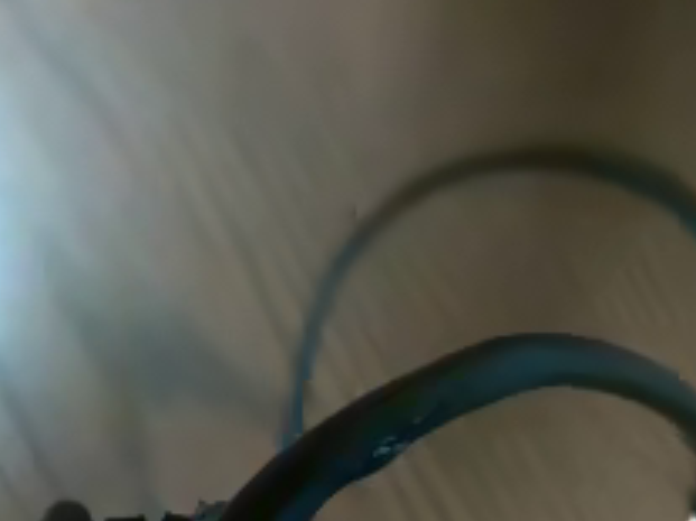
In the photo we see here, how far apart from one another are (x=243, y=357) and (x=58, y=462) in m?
0.065

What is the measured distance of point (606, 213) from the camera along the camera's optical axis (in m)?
0.340

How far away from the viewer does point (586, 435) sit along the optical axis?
14.04 inches

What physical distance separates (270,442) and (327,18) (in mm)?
128

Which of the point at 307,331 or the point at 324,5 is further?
the point at 307,331

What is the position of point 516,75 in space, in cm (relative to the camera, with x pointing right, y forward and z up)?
(4.7, 32.5, 5.4)

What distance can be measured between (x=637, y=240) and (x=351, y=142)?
0.091 m

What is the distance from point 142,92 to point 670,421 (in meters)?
0.191

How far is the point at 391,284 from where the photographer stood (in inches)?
13.10

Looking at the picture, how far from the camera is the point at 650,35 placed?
1.081 feet

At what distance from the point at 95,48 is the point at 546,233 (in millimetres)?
143

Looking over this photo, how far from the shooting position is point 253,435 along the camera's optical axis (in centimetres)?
33.6

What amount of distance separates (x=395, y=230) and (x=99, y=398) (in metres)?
0.101

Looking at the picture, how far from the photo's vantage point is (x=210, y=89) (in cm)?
30.8

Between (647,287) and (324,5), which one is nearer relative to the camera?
(324,5)

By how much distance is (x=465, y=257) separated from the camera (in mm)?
335

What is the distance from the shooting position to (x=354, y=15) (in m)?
0.311

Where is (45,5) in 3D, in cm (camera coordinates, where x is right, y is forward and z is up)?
(-8.4, 29.3, 7.2)

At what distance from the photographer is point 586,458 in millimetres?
359

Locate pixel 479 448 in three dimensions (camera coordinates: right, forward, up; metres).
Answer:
(0.038, 0.351, -0.057)
